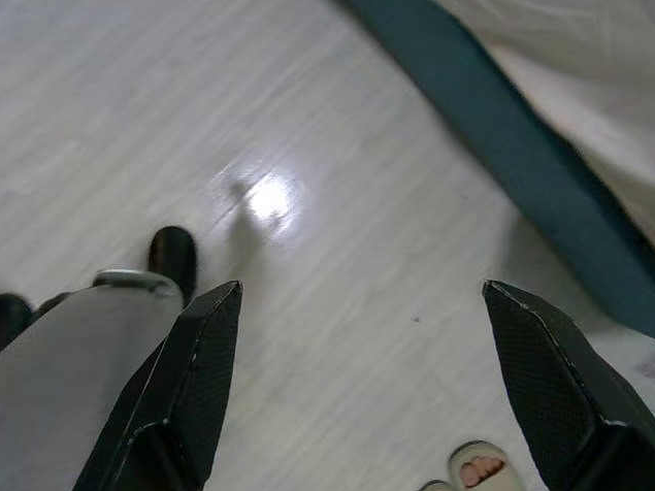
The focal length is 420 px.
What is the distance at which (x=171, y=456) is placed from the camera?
2.76 inches

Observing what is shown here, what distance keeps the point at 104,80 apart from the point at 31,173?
0.17 meters

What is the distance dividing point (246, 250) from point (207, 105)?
225mm

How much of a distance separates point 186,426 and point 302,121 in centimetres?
62.5

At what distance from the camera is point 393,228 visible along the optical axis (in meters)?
0.70

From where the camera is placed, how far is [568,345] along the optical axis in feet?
0.26

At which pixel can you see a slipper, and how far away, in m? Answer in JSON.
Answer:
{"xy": [471, 471], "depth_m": 0.765}

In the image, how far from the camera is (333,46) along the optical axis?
636 millimetres

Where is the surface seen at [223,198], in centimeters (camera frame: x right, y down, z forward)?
(-16.0, -7.2, 64.1)

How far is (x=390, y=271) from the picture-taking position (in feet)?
2.33

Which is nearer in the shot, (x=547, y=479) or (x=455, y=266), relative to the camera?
(x=547, y=479)

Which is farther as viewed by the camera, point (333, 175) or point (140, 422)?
point (333, 175)

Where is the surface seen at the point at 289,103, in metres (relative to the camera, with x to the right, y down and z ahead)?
(-0.059, -0.221, 0.647)

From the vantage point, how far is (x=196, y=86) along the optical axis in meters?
0.62

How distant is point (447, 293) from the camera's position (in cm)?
74.0

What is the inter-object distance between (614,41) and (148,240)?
0.60 meters

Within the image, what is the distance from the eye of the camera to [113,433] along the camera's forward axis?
6.5cm

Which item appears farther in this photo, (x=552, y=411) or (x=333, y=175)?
(x=333, y=175)
